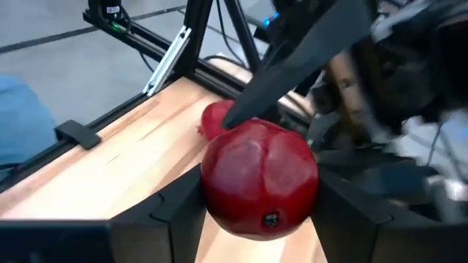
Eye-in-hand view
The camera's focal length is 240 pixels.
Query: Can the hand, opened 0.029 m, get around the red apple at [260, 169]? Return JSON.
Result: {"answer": false}
